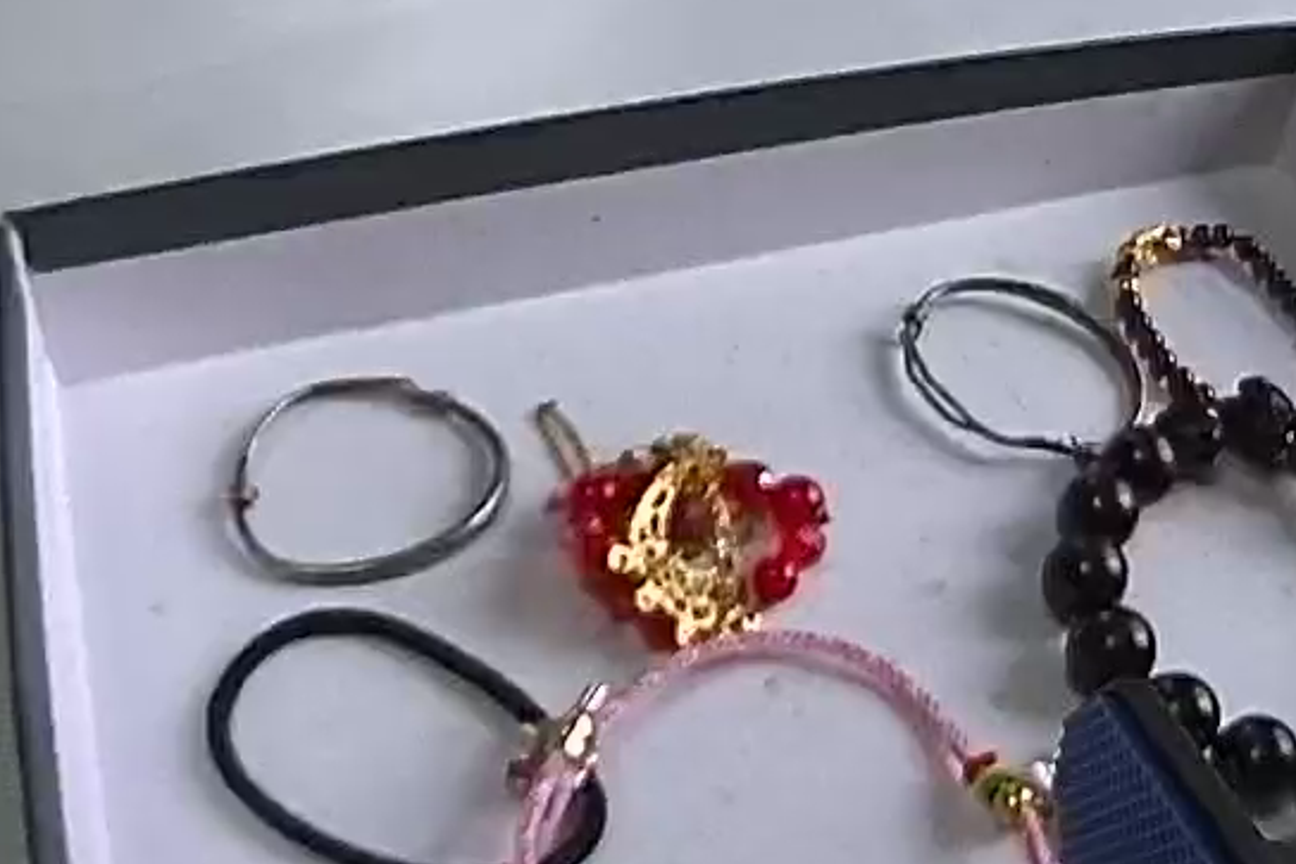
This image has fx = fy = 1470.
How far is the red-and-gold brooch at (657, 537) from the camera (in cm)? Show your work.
Real size ≈ 4.2 cm
Edge pixels: (557, 517), (814, 569)
Size in pixels = √((814 − 557)² + (569 − 517)²) = 262 px
Distance = focal length × real size ÷ size in pixels = 1470 × 4.2 ÷ 262 = 23.6 cm
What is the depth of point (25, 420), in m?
0.219
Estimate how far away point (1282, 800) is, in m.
0.193
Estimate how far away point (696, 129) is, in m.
0.274
